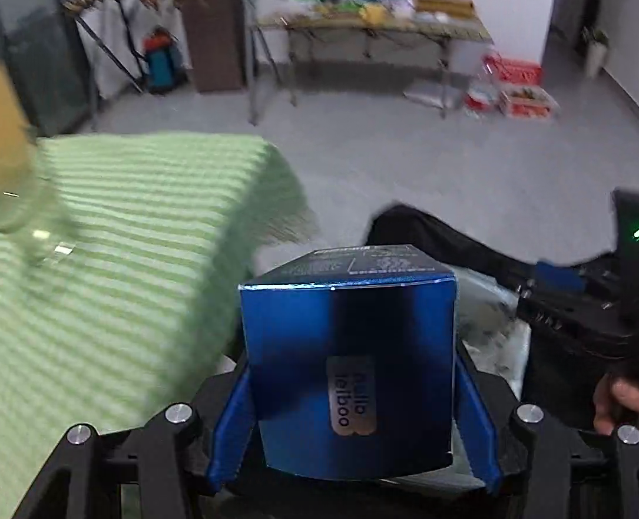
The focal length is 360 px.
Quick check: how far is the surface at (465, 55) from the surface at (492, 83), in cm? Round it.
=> Looks like 38 cm.
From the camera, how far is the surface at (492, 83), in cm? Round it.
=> Its depth is about 156 cm.
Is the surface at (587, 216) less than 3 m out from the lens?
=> yes
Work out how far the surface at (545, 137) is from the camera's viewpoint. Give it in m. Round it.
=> I'd estimate 1.58 m.
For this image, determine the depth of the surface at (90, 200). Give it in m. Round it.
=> Estimated at 0.30 m.
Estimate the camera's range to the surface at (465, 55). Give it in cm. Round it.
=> 178 cm or so.
